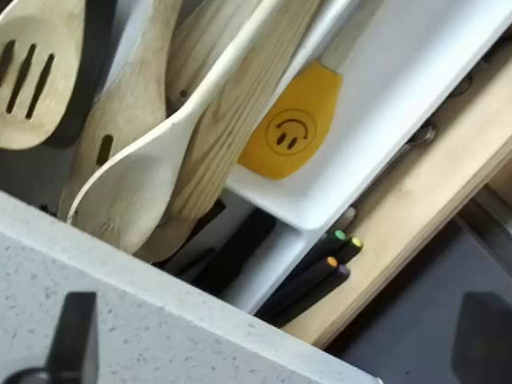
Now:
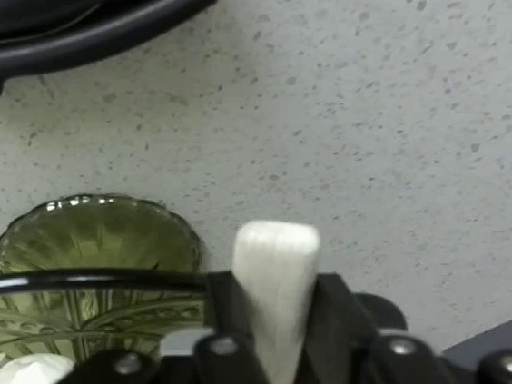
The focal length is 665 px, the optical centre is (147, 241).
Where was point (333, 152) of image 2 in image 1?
out of view
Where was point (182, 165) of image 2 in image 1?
out of view
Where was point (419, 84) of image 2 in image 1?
[26, 359]
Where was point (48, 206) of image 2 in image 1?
out of view
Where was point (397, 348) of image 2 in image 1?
on the gripper
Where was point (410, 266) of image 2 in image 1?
out of view
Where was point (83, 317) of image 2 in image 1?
out of view
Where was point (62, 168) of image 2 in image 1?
out of view
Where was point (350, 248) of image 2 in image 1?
out of view
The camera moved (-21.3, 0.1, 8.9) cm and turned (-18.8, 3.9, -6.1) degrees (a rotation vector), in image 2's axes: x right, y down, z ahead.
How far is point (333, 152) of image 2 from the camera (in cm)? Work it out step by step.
Same point in image 1: out of view, so can't triangulate
Depth ≈ 31.7 cm
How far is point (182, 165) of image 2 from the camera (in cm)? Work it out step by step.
Same point in image 1: out of view, so can't triangulate
Depth ≈ 31.8 cm
